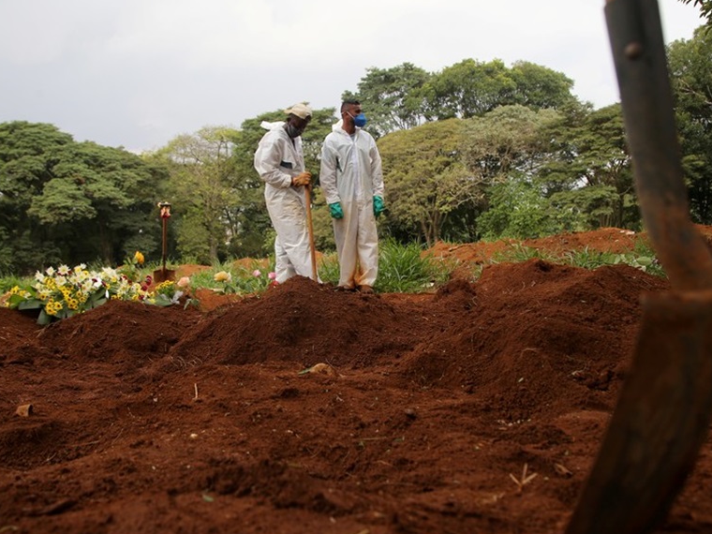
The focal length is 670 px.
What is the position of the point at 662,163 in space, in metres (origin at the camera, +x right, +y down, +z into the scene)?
(0.58, -0.20, 1.27)

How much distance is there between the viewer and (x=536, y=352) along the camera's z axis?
309 centimetres

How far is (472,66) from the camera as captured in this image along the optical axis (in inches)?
1139

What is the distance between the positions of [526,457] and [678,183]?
104cm

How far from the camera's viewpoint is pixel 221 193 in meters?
28.7

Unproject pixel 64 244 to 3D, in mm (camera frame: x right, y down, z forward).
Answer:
(-12077, -913, 27949)

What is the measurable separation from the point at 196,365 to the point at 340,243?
3.49 metres

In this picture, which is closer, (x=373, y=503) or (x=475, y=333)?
(x=373, y=503)

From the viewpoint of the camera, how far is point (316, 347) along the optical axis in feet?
14.4

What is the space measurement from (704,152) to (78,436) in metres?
24.7

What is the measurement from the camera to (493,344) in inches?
135

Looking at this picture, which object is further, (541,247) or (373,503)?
(541,247)

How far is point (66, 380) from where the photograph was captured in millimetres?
4063

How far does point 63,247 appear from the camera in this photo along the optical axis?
91.6 feet

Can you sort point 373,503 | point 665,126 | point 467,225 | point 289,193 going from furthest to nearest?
point 467,225, point 289,193, point 373,503, point 665,126

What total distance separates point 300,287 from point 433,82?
25446 millimetres

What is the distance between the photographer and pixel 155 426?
2.61 metres

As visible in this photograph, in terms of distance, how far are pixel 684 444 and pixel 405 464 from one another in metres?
1.11

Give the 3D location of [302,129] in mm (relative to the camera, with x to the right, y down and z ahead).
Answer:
(-590, -1500, 7363)

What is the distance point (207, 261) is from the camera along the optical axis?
26241 mm

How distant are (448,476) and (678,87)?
82.6 ft

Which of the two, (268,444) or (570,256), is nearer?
(268,444)

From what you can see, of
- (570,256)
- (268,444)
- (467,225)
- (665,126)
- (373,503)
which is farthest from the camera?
(467,225)
